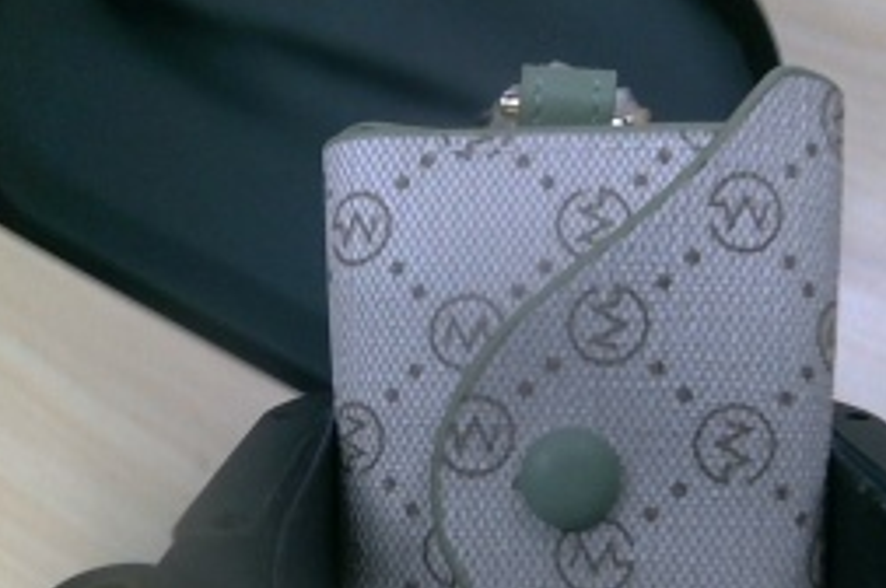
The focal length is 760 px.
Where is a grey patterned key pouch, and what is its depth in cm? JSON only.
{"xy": [583, 267], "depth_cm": 7.8}
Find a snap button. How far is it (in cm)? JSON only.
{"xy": [569, 481], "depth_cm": 7.8}
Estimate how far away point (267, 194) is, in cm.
24.1
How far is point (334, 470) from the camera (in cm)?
8.7
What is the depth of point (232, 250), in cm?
24.4
